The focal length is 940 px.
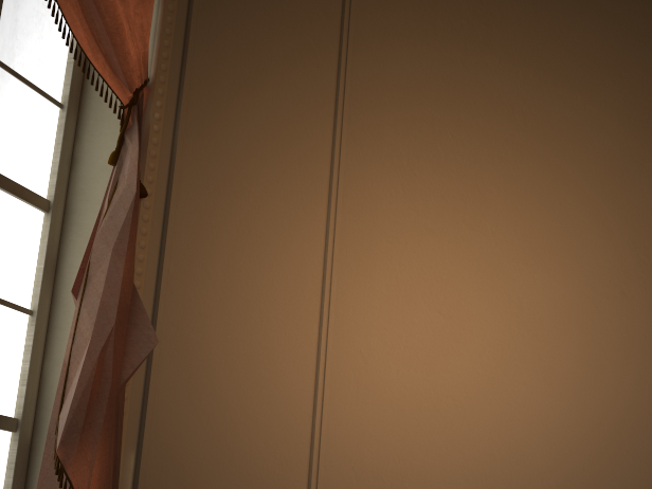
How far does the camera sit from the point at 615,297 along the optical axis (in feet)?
12.7

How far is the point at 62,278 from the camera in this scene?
2.72 m

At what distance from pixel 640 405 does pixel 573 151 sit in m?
1.12

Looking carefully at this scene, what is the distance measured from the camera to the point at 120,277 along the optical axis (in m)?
2.49

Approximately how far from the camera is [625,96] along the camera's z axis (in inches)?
166

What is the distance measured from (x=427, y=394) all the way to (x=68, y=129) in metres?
1.49

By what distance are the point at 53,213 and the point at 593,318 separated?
2.18 m

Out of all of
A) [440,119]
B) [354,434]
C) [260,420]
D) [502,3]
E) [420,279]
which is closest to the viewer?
[260,420]

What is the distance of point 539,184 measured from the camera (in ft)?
12.8

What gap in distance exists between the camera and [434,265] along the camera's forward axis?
3535 mm

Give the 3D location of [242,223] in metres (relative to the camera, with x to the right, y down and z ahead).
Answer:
(-0.26, -0.06, 3.00)

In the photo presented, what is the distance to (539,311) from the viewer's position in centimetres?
372

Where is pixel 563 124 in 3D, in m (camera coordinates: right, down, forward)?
(1.02, -0.52, 4.04)

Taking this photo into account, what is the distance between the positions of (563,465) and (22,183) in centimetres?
221

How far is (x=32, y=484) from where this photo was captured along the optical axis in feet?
8.32

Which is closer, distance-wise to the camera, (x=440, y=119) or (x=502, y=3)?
(x=440, y=119)

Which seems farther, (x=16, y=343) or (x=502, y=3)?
(x=502, y=3)

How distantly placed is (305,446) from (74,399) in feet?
2.93

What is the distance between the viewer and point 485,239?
370 centimetres

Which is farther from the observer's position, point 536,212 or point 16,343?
point 536,212

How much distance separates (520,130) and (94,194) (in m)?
1.90

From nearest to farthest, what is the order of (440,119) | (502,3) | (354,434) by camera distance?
1. (354,434)
2. (440,119)
3. (502,3)

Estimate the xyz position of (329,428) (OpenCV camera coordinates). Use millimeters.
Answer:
(11, 606, 3078)
